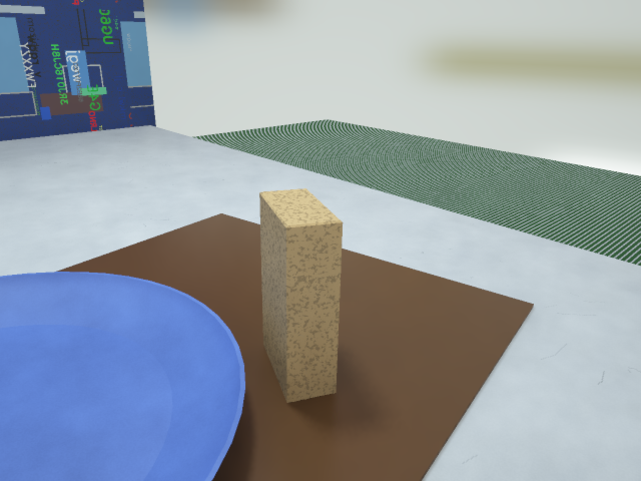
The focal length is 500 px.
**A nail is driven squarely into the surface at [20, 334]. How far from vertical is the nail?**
0°

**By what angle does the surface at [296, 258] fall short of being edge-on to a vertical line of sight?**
0°

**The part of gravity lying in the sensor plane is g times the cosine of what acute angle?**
22°

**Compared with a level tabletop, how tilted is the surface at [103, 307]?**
25°

